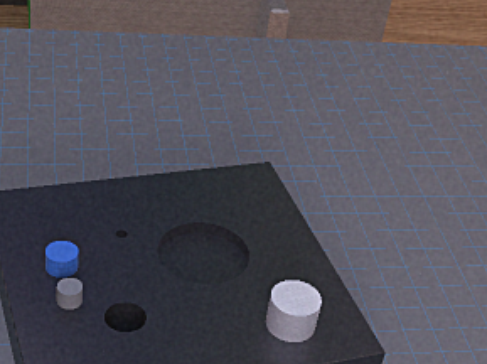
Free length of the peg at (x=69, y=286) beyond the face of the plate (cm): 1.0 cm
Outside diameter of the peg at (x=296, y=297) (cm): 2.6 cm
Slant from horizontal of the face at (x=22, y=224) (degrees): 0°
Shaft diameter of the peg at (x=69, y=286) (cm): 1.3 cm
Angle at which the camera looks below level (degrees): 37°
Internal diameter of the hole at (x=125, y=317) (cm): 2.2 cm
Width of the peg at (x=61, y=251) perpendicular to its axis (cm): 1.7 cm
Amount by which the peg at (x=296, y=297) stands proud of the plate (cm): 1.9 cm
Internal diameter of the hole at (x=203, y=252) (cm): 5.2 cm
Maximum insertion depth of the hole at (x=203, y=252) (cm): 0.8 cm
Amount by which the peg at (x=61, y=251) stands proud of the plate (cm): 1.1 cm
